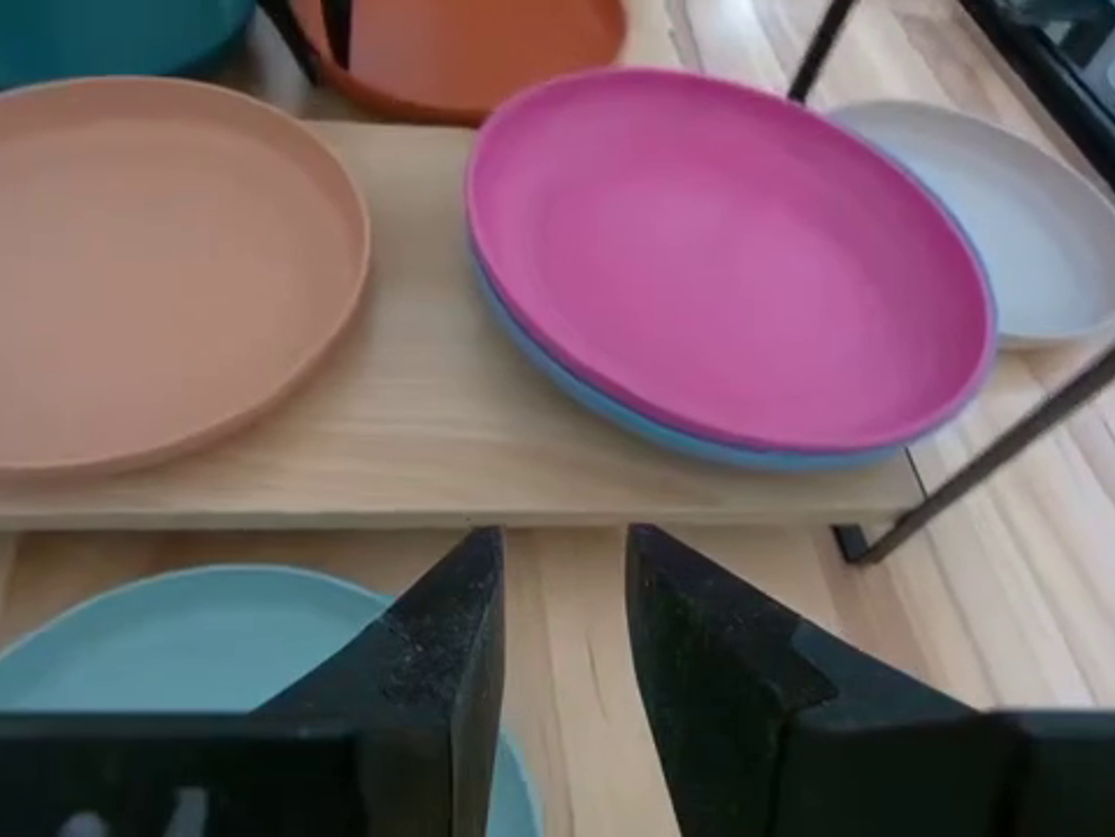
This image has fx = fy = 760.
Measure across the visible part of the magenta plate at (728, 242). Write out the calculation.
Actual size ≈ 18.6 cm
Opposite edges: (465, 187), (989, 361)
Size in the image = sqrt((989 - 465)^2 + (361 - 187)^2) = 552 px
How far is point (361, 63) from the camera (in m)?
0.43
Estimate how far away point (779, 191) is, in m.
0.32
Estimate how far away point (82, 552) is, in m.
0.26
